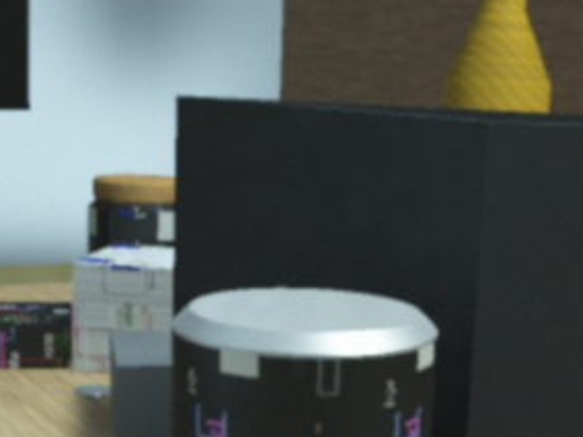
[request] What distance is the block @ <140, 388> from the camera at?
A. 56.8 cm
B. 108.3 cm
[reply] A
[request] How much distance separates the camera from the surface at <354, 417>?
A. 17.5 cm
B. 11.6 cm
C. 26.5 cm
[reply] C
[request] depth of the surface at <337, 386>
A. 47.5 cm
B. 26.3 cm
[reply] B
[request] Estimate the camera's range to the surface at <508, 191>.
A. 32.4 cm
B. 20.2 cm
C. 52.1 cm
D. 12.5 cm
[reply] A
[request] The surface at <167, 372> — depth?
A. 56.9 cm
B. 33.7 cm
[reply] A
